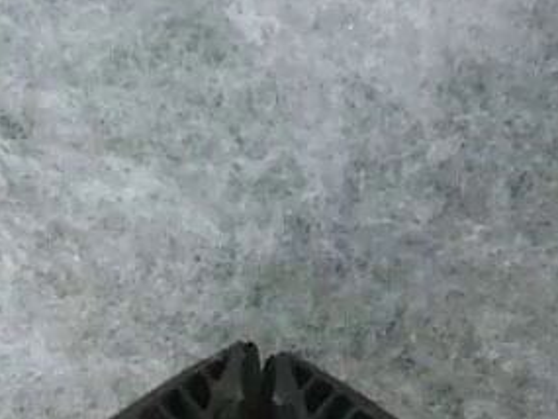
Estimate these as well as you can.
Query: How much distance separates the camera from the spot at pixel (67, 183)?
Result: 135 mm
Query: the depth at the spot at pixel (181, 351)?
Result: 135 mm
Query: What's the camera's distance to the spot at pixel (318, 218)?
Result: 137 mm
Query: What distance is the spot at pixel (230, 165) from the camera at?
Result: 136 mm
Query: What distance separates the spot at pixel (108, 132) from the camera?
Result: 136 mm
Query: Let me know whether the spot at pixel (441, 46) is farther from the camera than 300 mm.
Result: nope
